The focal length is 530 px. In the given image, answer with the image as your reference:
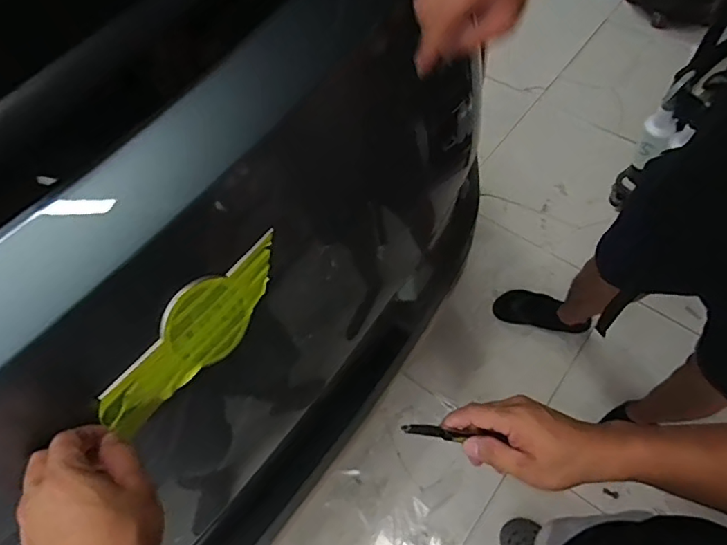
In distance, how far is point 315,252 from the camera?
1.029 m

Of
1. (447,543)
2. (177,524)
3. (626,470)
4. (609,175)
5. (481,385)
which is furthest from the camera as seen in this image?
(609,175)

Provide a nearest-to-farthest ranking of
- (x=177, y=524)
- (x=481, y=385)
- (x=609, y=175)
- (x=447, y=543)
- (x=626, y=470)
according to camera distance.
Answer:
(x=626, y=470) → (x=177, y=524) → (x=447, y=543) → (x=481, y=385) → (x=609, y=175)

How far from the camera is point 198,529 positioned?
1.084 m

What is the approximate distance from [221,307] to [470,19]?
12.74 inches

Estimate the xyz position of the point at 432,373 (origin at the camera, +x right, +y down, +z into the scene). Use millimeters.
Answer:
(187, 273, 1429)

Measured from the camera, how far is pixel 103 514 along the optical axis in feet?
1.125

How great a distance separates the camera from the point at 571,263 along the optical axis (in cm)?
156.4

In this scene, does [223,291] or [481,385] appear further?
[481,385]

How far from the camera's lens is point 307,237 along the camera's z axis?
101.0cm

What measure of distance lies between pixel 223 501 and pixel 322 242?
1.907 ft

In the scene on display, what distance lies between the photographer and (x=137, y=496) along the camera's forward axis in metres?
0.363

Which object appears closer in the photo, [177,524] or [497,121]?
[177,524]

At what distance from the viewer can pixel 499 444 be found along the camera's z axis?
451mm

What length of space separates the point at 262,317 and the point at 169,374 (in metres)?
0.531

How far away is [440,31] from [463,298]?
44.42 inches

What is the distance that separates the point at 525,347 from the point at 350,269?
0.636m

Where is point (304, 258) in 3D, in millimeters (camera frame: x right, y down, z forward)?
(-112, -27, 1028)

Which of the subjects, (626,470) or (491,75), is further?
(491,75)

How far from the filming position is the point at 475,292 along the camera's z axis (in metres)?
1.538

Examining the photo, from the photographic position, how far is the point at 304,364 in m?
1.147

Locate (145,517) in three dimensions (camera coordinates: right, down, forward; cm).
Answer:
(-14.2, 16.0, 35.9)

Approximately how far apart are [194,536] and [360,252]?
657 millimetres
